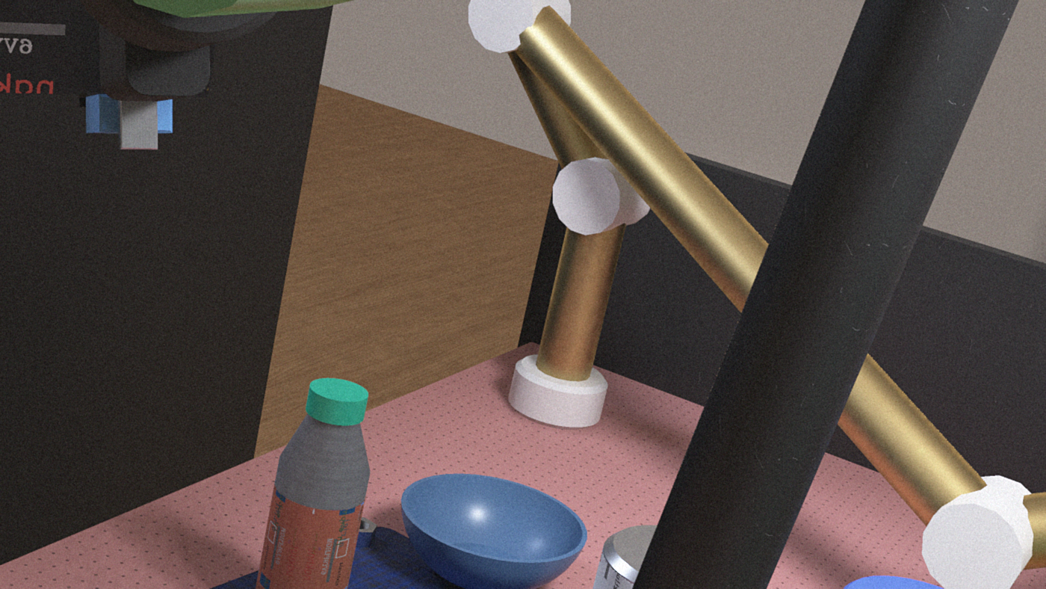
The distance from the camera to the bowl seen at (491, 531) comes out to 0.983 m.
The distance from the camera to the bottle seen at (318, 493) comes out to 0.796 m.
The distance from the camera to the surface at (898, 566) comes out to 1.090 m.
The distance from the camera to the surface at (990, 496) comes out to 0.886 m.
